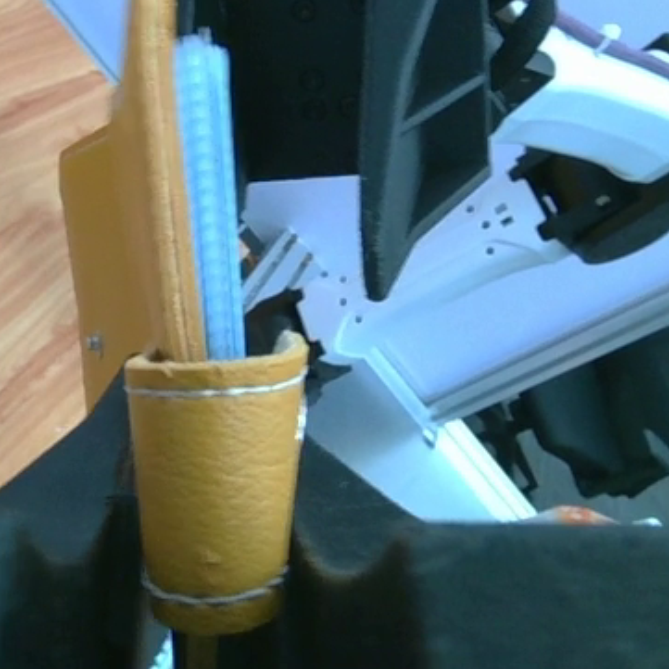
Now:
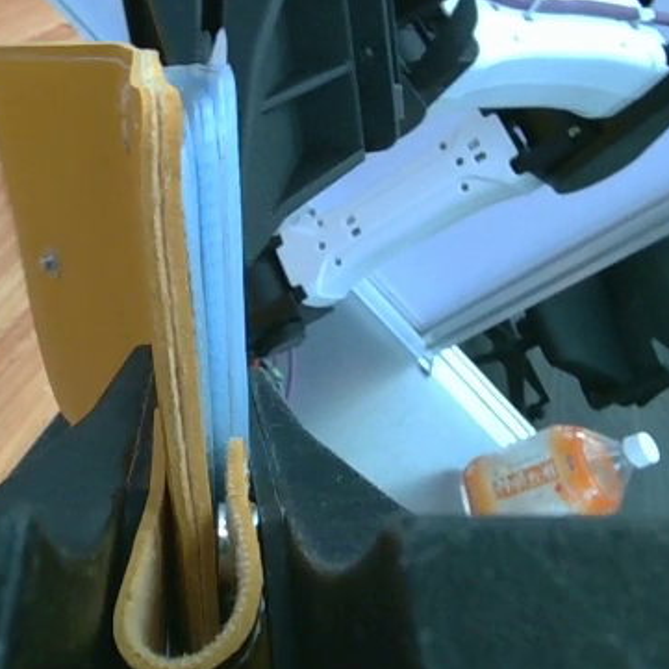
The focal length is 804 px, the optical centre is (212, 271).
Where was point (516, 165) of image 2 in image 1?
[543, 231]
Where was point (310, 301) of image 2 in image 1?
[328, 357]
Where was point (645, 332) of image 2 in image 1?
[637, 423]
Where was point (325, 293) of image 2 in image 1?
[343, 351]
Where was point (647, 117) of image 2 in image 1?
out of view
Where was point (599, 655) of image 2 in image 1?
on the gripper
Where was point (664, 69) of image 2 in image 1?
out of view
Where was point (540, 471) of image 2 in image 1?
hidden
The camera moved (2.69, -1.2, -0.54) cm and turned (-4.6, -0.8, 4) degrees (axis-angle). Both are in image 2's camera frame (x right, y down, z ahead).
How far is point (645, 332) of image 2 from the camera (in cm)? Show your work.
Match in image 1: (637, 423)
Lens distortion: small
Without the rotation = (637, 423) rotated by (4.6, 0.8, -4) degrees = (654, 328)
Disparity in x = 654 − 645 = 9 px, too small to triangulate
Depth by eye ≈ 241.2 cm
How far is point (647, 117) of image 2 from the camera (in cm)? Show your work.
Match in image 1: out of view, so can't triangulate
Depth by eye ≈ 46.3 cm
